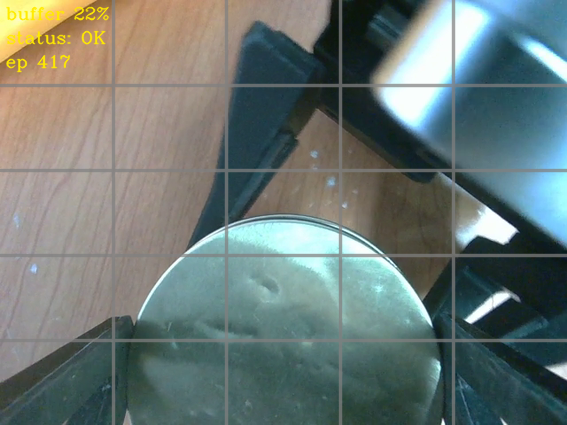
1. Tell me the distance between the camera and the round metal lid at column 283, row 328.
~8.9 cm.
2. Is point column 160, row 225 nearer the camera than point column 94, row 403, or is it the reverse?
Point column 94, row 403.
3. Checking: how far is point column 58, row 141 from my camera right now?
~16.6 cm.
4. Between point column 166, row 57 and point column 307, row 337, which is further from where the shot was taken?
Point column 166, row 57.
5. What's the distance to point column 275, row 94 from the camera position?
~8.3 cm.
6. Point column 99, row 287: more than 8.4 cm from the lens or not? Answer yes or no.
Yes.
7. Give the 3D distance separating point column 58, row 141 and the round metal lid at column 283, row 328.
~14.8 cm.
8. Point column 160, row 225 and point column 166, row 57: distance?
~8.3 cm.
